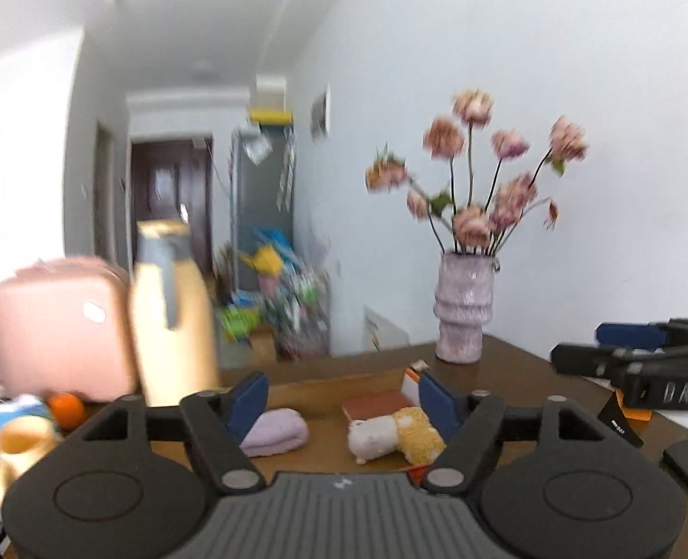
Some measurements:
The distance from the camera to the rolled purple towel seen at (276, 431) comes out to 43 cm.
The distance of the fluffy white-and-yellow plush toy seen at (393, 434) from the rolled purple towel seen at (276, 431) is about 16 cm.
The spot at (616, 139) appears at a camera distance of 51 cm.
